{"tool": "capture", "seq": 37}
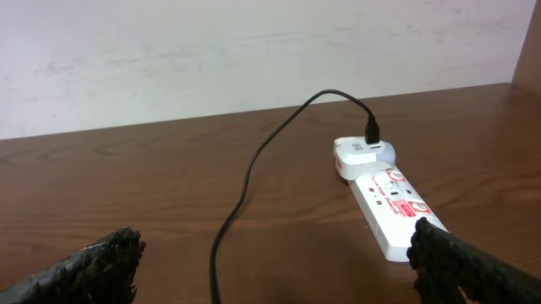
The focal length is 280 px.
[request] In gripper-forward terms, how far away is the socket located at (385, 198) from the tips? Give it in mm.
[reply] Approximately 186 millimetres
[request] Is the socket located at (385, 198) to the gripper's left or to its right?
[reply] Right
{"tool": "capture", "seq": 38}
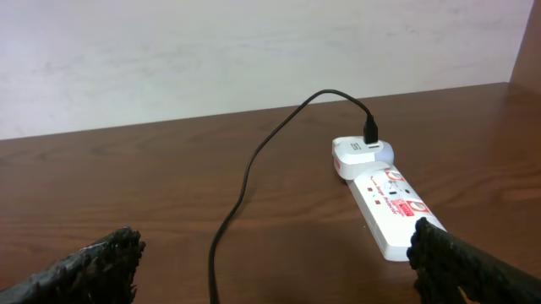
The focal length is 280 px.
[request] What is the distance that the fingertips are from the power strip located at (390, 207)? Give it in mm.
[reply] Approximately 242 millimetres
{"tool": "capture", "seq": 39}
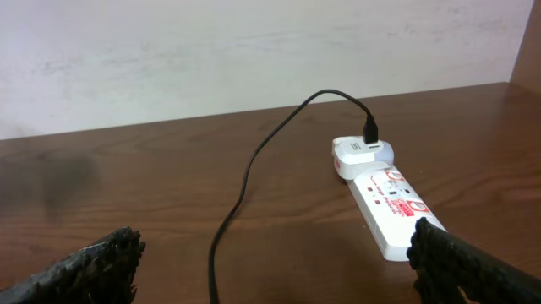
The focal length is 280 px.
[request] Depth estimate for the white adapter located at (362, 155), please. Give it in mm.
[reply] Approximately 328 millimetres
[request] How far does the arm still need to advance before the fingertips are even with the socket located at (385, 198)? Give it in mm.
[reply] Approximately 185 millimetres
